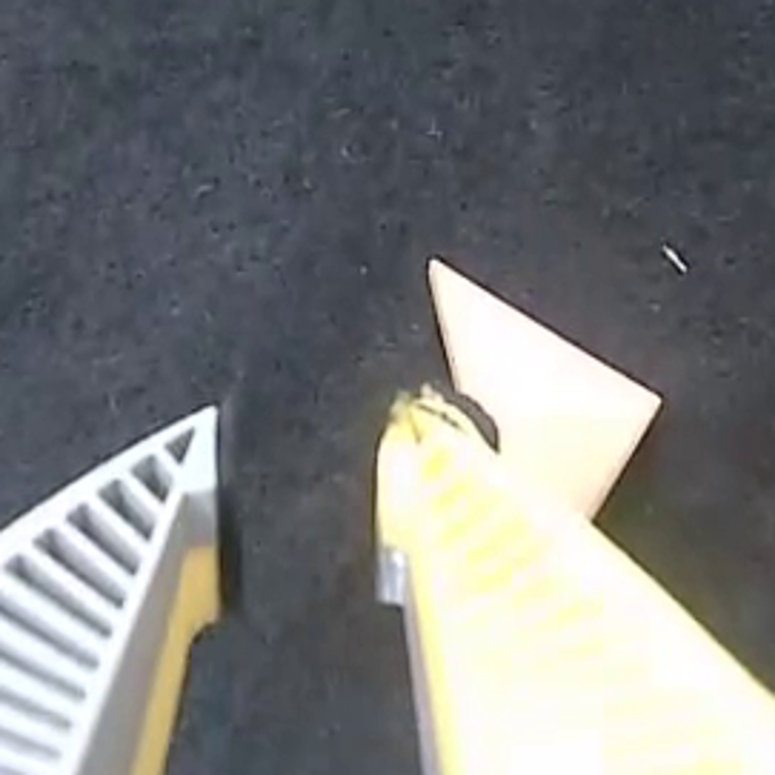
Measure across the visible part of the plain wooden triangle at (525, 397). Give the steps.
Real size ≈ 2.6 cm
Endpoints: (443, 347), (626, 459)
Size in the image = √((626 − 443)² + (459 − 347)²) = 215 px
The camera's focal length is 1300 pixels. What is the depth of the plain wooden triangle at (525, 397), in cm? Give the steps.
Depth = focal length × real size / size in the image = 1300 × 2.6 / 215 = 15.7 cm
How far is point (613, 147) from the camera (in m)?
0.188
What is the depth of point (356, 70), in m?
0.194
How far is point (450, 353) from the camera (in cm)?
16.9
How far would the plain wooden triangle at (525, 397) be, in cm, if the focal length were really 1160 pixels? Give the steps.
Depth = focal length × real size / size in the image = 1160 × 2.6 / 215 = 14.0 cm
